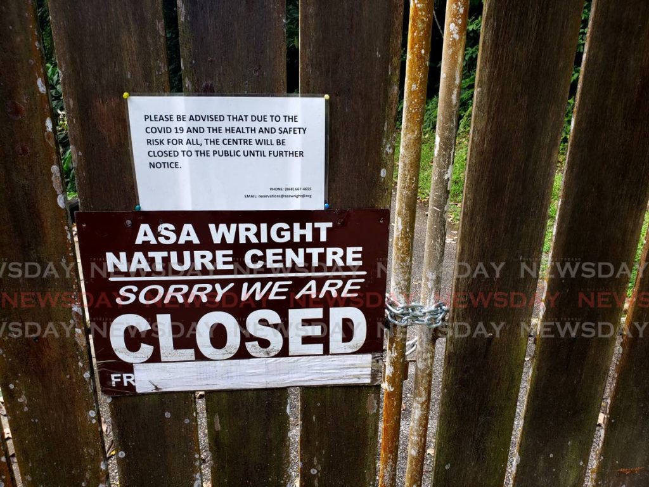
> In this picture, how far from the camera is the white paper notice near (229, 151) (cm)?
The white paper notice near (229, 151) sits about 101.4 cm away.
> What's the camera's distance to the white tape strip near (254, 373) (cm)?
The camera is 112.6 cm from the white tape strip near (254, 373).
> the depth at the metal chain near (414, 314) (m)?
1.113 m or so.
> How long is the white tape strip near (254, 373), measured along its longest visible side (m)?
Approximately 0.371 m.
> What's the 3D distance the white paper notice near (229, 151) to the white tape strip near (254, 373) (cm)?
35.4 cm or so.
